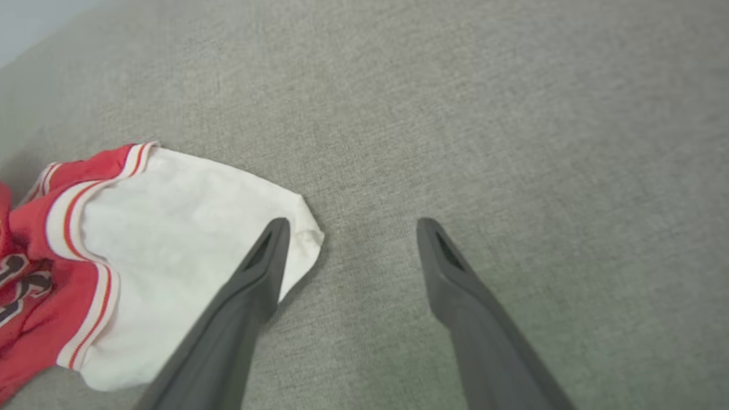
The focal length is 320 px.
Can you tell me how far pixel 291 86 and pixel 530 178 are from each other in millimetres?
137

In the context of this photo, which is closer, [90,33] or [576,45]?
[576,45]

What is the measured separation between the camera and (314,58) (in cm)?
19.1

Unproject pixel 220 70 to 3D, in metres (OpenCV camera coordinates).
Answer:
(-0.095, -0.089, 0.206)

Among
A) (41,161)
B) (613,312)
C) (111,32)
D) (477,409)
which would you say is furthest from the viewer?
(111,32)

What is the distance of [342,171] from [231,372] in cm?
11.4

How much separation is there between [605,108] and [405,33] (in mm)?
107

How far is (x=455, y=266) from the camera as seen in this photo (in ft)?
0.298

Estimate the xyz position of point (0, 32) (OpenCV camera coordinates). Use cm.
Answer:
(-58.7, -28.0, 45.6)

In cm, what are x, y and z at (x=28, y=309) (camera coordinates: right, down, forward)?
(-19.6, 6.1, 16.9)

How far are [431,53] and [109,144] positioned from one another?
8.52 inches

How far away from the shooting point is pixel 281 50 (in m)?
0.199

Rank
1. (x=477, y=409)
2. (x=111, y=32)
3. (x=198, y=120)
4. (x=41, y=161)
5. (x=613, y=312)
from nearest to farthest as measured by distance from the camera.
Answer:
(x=477, y=409) → (x=613, y=312) → (x=198, y=120) → (x=41, y=161) → (x=111, y=32)

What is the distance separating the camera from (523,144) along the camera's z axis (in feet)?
0.486

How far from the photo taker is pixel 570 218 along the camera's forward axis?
0.134 metres

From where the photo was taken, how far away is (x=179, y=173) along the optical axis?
0.574 feet

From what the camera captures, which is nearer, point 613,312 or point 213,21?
point 613,312

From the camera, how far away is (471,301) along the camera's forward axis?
8.0 centimetres

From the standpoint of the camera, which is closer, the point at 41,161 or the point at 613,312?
the point at 613,312

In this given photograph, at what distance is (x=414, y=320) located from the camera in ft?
0.449

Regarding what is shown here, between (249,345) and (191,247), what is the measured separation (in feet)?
0.342

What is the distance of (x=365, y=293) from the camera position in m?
0.145

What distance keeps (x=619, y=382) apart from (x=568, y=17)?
16.9 centimetres
